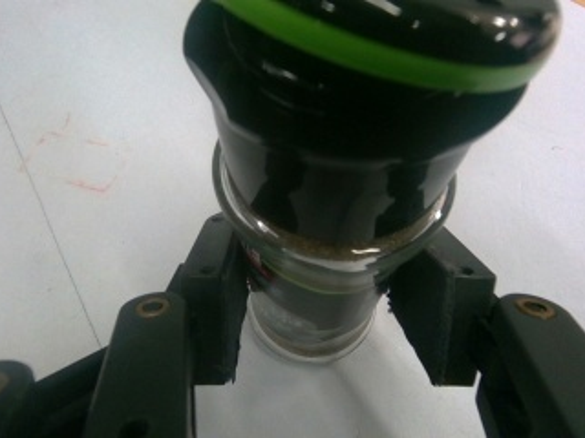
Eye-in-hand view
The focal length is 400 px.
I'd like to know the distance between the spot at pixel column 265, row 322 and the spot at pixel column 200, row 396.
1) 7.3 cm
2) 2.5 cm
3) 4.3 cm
3
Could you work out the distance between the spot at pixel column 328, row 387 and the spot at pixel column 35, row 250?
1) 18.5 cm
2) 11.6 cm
2
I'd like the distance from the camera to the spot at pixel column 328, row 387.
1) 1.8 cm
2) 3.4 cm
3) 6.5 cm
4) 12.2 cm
4
